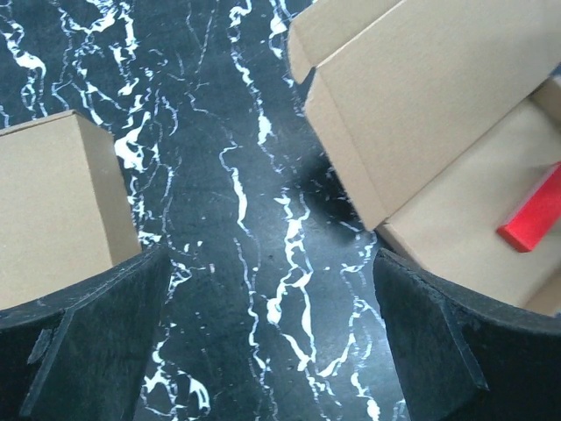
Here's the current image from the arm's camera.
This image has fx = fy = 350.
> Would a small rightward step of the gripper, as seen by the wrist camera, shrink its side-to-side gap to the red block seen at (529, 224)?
Yes.
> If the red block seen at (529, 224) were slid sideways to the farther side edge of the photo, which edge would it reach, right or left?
Left.
